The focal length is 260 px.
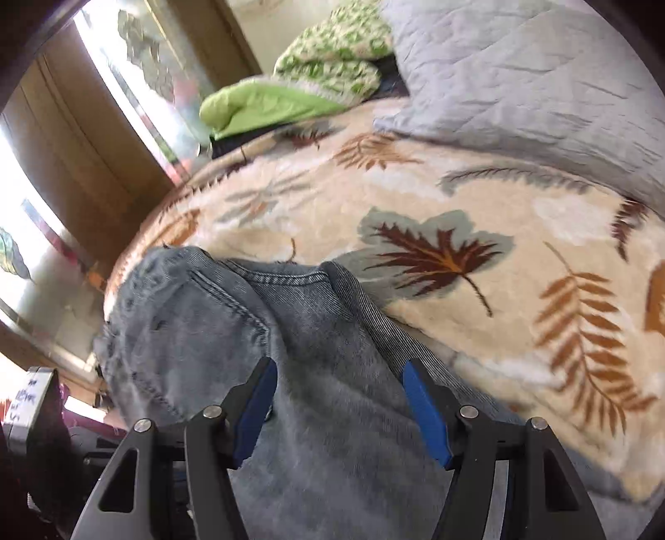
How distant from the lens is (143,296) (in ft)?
0.660

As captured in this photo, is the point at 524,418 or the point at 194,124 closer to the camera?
the point at 524,418

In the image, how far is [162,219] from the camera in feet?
1.440

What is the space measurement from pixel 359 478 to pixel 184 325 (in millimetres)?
169

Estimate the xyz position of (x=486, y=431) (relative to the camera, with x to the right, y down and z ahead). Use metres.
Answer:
(0.046, 0.043, 0.061)

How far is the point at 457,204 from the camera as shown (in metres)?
0.241

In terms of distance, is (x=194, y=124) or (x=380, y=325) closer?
(x=380, y=325)

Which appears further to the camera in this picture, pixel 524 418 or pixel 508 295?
pixel 508 295

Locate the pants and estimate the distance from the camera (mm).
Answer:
[233, 324], 179 mm

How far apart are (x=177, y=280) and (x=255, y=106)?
0.478 m

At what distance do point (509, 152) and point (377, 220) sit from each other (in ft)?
0.748

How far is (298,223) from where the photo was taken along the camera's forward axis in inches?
11.19

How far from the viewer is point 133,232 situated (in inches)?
28.75

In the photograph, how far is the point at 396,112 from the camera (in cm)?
37.6

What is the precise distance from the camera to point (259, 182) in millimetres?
392

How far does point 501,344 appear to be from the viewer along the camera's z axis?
0.152 metres

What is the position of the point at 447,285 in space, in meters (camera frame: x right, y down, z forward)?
(0.088, -0.006, 0.193)

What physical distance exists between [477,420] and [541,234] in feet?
0.734
